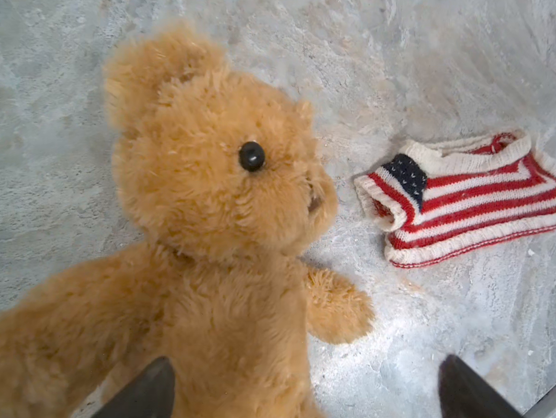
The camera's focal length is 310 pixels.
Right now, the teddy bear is 6.8 centimeters from the gripper tips.
